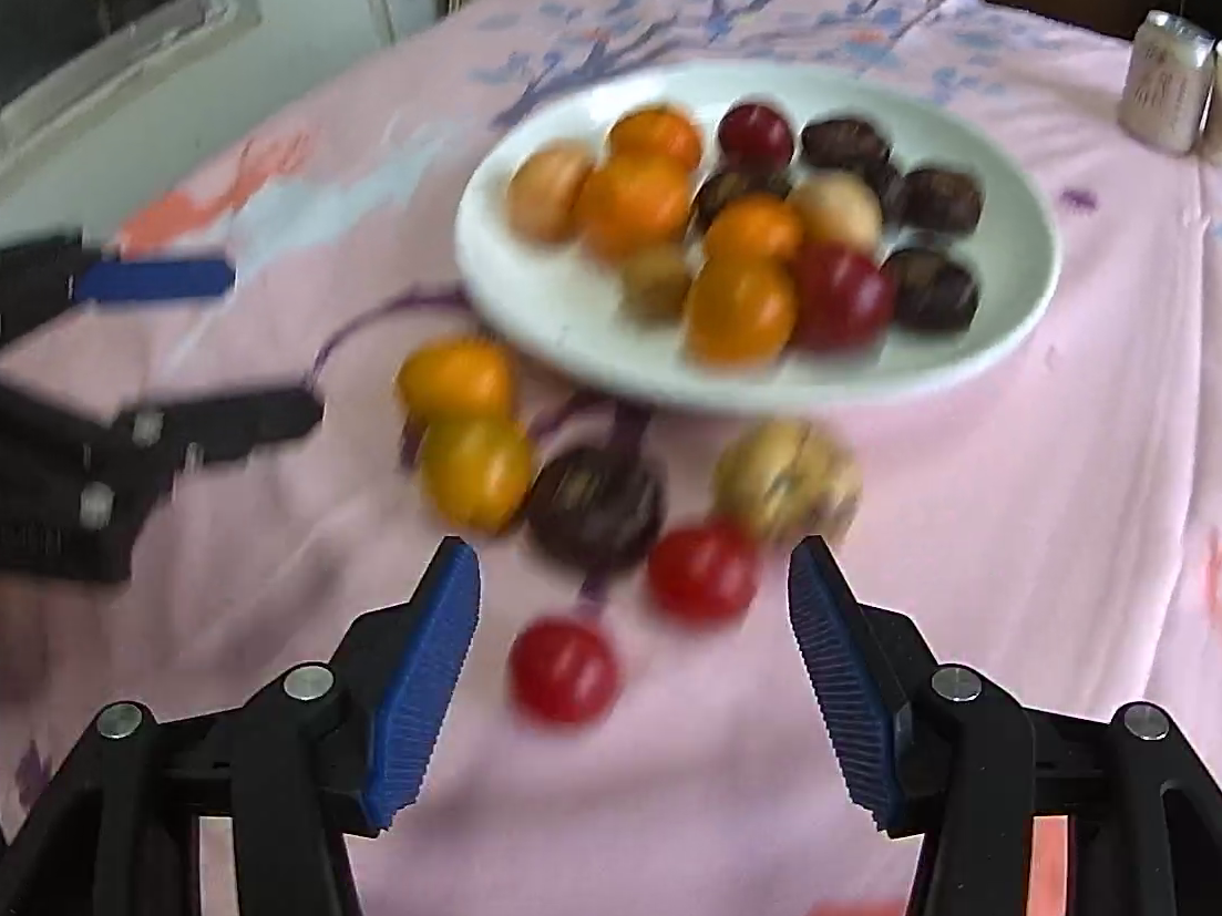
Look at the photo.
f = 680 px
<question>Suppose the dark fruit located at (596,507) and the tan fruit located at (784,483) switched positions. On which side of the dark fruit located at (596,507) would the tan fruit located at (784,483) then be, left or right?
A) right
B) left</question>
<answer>B</answer>
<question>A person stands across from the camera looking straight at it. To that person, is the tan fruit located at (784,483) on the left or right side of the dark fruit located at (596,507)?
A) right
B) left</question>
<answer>B</answer>
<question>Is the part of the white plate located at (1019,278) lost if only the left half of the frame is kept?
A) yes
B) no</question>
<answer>A</answer>
